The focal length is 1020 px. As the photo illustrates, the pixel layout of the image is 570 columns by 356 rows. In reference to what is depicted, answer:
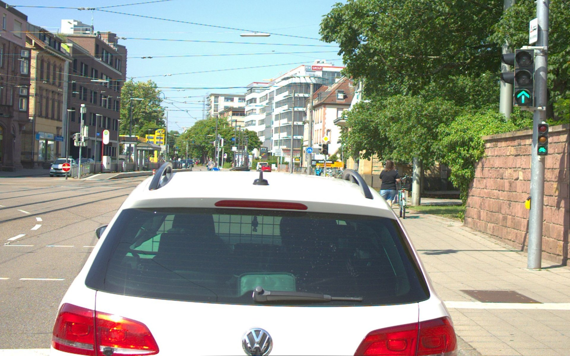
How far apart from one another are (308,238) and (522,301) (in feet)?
25.5

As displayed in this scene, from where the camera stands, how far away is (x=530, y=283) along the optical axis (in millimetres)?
13013

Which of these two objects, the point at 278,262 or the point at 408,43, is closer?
the point at 278,262

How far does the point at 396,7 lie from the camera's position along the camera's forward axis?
26.0 meters

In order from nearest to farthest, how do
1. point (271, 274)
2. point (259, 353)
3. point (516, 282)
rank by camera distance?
point (259, 353) → point (271, 274) → point (516, 282)

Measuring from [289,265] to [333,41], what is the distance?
24.4 metres

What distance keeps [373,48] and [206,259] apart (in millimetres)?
24354

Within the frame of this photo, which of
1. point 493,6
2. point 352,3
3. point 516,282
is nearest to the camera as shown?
point 516,282

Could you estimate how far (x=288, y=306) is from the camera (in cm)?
369

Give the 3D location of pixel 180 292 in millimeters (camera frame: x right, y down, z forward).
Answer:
(-387, 439, 3822)

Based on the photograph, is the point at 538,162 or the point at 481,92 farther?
the point at 481,92

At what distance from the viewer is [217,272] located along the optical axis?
3768 mm

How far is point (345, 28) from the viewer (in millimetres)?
27981

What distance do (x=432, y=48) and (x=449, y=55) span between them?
321 cm

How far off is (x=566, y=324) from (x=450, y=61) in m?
22.2

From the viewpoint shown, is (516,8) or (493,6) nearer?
(516,8)

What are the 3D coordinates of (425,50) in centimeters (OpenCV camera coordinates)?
(371, -320, 2654)

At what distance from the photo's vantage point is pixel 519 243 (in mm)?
18637

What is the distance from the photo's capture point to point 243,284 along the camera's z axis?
3.84 metres

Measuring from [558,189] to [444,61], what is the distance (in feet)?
50.6

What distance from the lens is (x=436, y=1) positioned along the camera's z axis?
84.4 feet

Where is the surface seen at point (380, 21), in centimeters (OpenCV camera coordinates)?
(246, -383, 2566)

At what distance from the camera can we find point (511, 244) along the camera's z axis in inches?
753
